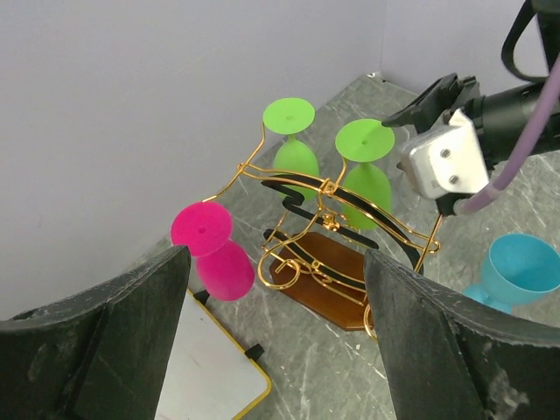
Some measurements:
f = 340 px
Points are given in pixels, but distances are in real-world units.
A straight line from the point at [531, 274] to the point at [483, 363] would be 51.7 cm long.
Of the point at [531, 274] and the point at [136, 321], the more distant from the viewpoint is the point at [531, 274].
Measured point to point, the point at [287, 242] and the point at [91, 313] are 51.9 cm apart.
The depth of the point at [287, 242] is 59.0 cm.
In the depth comparison of the point at [91, 313] and the point at [319, 159], the closer one is the point at [91, 313].
In camera coordinates, the point at [483, 363] has a depth of 6.1 cm.
